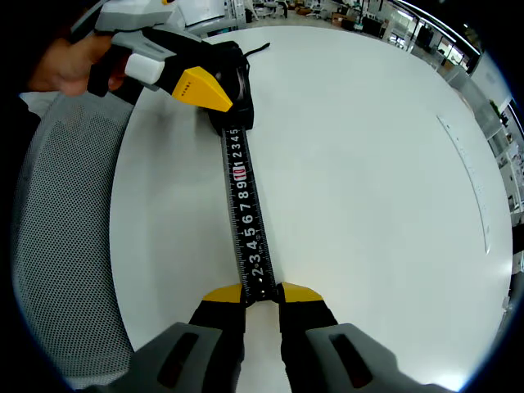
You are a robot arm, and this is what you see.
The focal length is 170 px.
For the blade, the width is 2.2cm.
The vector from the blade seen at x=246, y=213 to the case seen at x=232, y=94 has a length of 10.2cm.
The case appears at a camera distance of 12.6cm.
